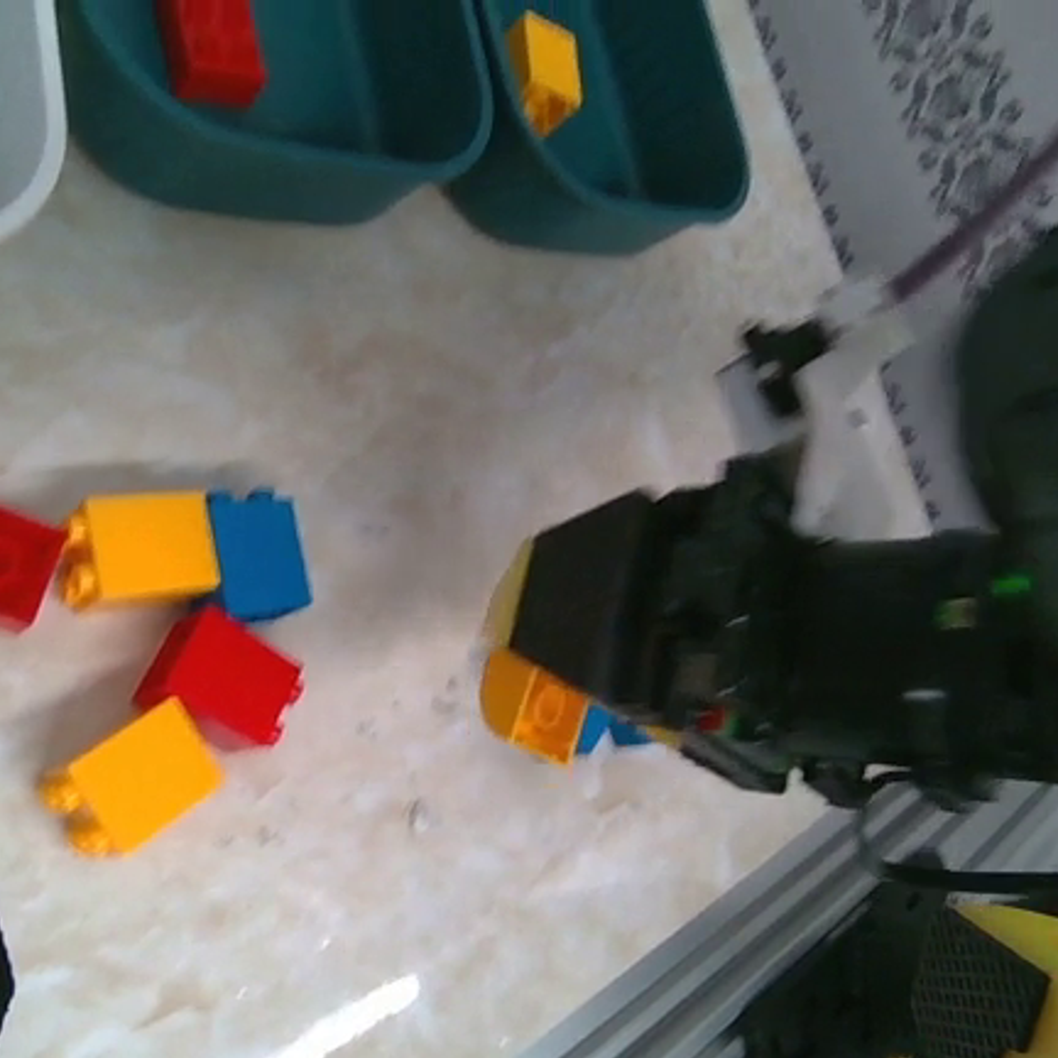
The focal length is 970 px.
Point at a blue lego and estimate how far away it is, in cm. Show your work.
Pixel: (265, 586)
Endpoints: (255, 491), (255, 620)
Size in pixels = 620 − 491 = 129 px
Physical size ≈ 4.4 cm
Distance = focal length × physical size ÷ size in pixels = 970 × 4.4 ÷ 129 = 33.1 cm
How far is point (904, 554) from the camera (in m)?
0.227
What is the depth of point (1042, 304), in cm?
15.4
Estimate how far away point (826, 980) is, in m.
0.474
